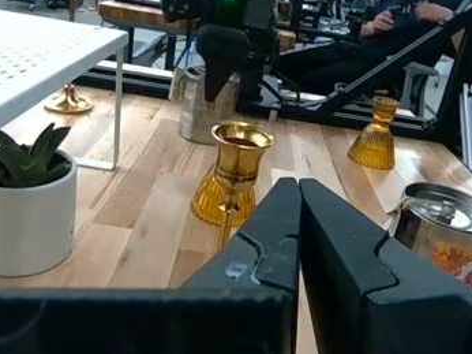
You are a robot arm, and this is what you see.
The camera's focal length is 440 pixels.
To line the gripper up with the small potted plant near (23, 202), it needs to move 7.1 in left.
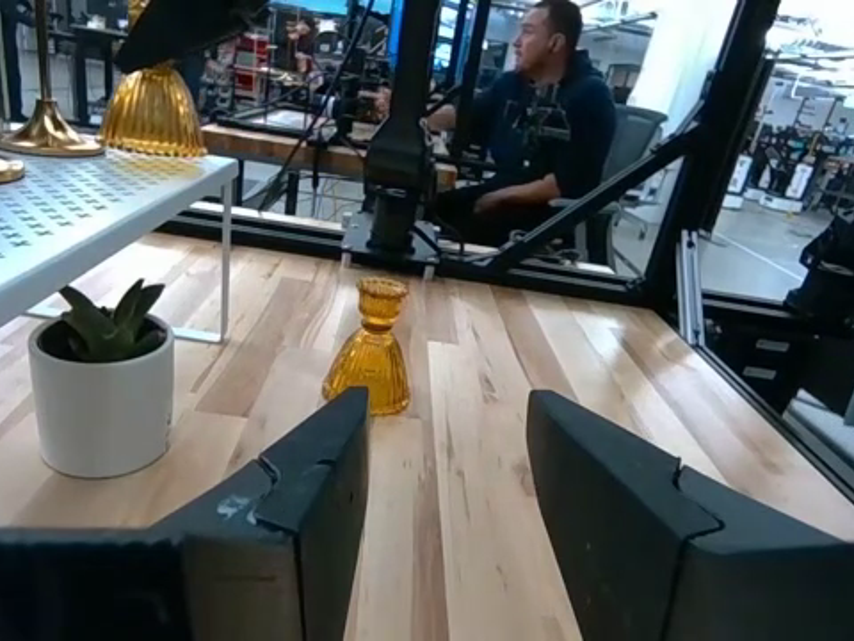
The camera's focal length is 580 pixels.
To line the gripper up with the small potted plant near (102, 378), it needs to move 6.9 in left.
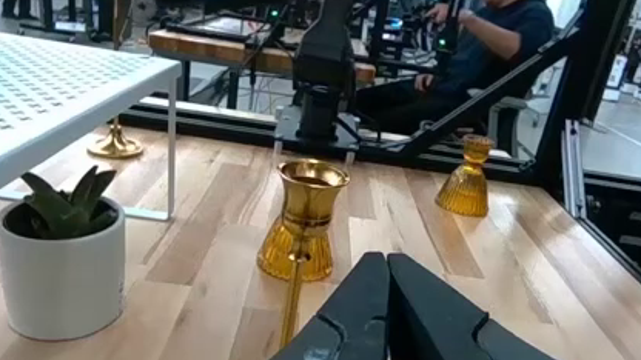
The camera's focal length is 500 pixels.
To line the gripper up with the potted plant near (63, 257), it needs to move 7.3 in left.
